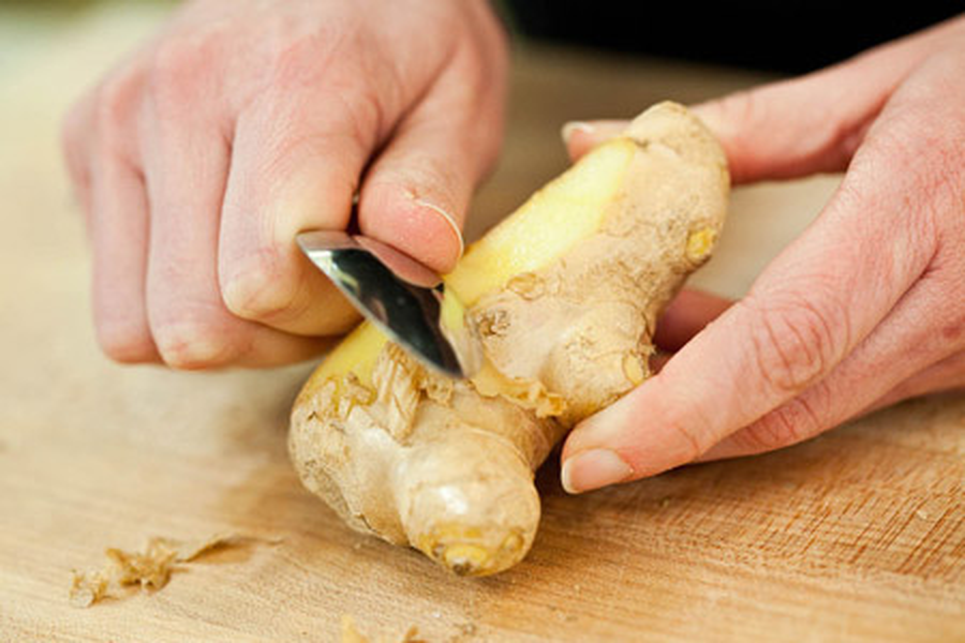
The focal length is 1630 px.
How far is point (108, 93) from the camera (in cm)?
46.2
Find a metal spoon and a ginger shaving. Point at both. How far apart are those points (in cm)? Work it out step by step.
Metal spoon: pixel (397, 298), depth: about 35.1 cm
Ginger shaving: pixel (140, 569), depth: about 38.3 cm
Difference in the image plane: about 8.8 cm
Depth difference = 38.3 - 35.1 = 3.2 cm
Total distance = sqrt(difference in the image plane^2 + depth difference^2) = sqrt(8.8^2 + 3.2^2) = 9.4 cm
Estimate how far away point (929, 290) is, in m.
0.379
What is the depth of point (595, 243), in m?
0.385
